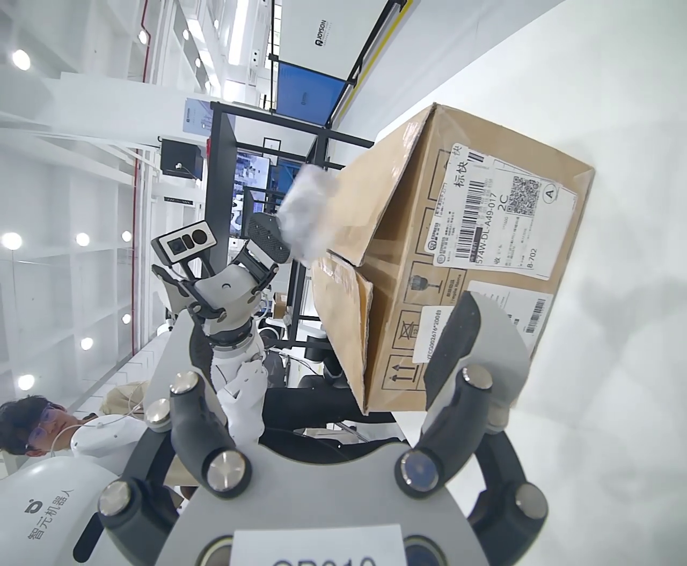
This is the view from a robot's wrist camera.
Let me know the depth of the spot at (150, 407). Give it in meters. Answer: about 0.075 meters
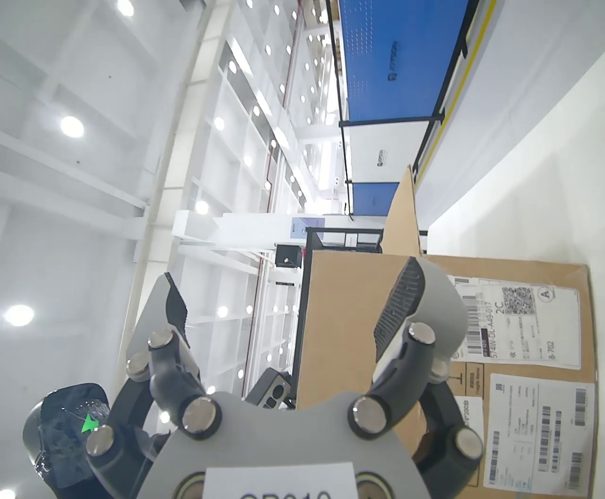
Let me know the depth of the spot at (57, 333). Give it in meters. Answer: about 2.852 meters
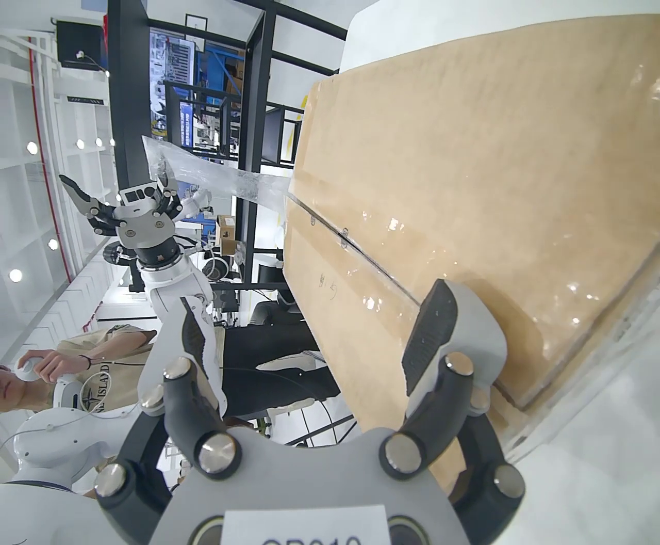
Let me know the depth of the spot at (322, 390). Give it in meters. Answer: about 1.002 meters
